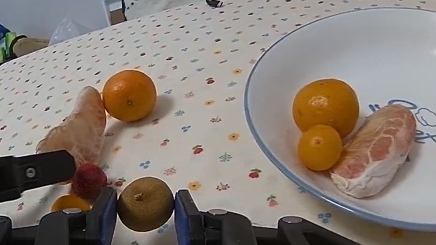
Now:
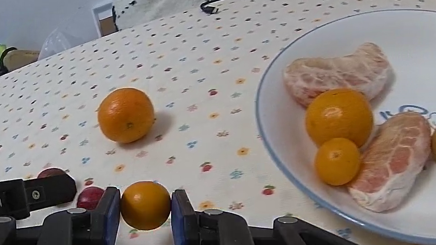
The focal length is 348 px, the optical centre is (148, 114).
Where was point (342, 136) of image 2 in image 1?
[325, 124]
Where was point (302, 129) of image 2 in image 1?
[289, 116]
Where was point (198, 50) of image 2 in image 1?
[200, 41]
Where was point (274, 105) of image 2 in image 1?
[264, 92]
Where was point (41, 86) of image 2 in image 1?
[48, 71]
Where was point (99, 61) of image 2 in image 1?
[104, 49]
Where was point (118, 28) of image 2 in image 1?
[127, 18]
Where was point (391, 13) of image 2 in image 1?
[386, 11]
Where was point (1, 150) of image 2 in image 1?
[5, 130]
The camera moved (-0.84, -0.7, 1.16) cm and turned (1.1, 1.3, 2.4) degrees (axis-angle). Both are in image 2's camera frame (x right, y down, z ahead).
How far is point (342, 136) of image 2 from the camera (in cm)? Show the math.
In image 1: (325, 124)
Lens distortion: too large to triangulate
Depth ≈ 15.8 cm
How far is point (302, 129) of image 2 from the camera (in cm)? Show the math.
In image 1: (289, 116)
Lens distortion: too large to triangulate
Depth ≈ 19.0 cm
